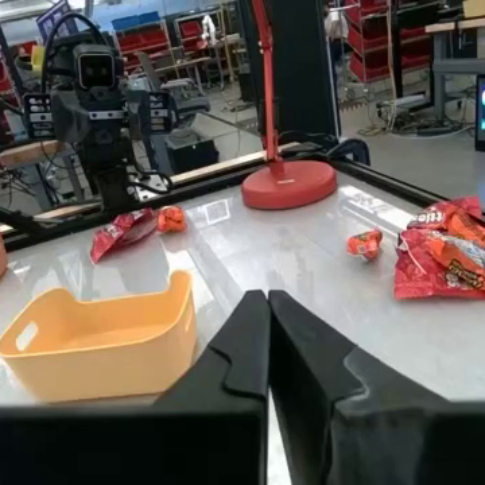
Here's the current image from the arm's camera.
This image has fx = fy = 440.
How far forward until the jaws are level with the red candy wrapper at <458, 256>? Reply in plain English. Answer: Only counting the approach direction, the red candy wrapper at <458, 256> is forward of the fingertip plane by 250 millimeters.
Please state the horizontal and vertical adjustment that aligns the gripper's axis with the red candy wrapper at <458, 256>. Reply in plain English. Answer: The alignment correction needed for the red candy wrapper at <458, 256> in the end effector's frame is 187 millimeters to the right and 87 millimeters down.
